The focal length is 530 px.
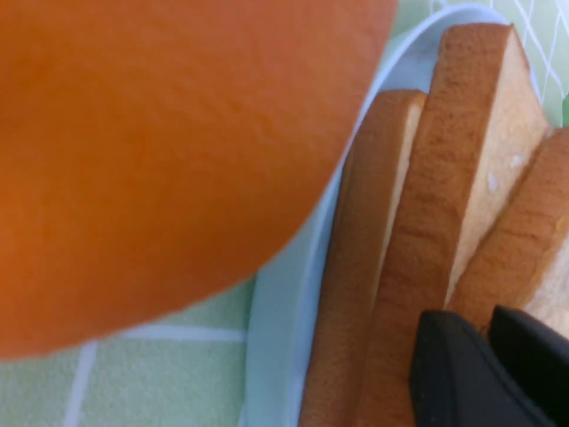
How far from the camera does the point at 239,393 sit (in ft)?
0.414

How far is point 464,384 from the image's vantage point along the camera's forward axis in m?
0.090

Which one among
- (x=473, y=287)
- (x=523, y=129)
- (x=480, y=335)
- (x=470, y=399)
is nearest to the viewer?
(x=470, y=399)

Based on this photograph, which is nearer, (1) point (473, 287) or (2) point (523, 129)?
(1) point (473, 287)

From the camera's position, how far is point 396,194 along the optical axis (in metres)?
0.139

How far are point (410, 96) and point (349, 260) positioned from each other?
4.6 cm

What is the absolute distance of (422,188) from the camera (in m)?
0.137

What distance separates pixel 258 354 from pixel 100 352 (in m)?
0.039

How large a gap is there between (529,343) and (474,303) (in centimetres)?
2.2

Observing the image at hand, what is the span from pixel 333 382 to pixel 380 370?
1.3 cm

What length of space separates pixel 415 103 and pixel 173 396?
0.094 metres

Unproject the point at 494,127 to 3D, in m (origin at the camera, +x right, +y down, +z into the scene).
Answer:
(0.053, -0.022, 0.139)

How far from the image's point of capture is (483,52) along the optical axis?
142 mm

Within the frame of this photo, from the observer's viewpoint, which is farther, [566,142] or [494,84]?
[566,142]

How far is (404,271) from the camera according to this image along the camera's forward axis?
0.132 metres

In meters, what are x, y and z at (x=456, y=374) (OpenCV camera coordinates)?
(0.029, 0.027, 0.092)

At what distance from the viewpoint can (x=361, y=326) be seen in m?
0.133

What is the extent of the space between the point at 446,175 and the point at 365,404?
0.194 feet

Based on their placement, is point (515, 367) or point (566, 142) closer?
point (515, 367)

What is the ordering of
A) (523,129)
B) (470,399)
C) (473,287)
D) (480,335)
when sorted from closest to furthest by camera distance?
(470,399) → (480,335) → (473,287) → (523,129)

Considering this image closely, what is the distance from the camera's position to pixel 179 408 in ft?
0.366

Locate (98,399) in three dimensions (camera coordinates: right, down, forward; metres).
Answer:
(-0.034, 0.034, 0.095)

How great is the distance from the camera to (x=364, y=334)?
0.433ft
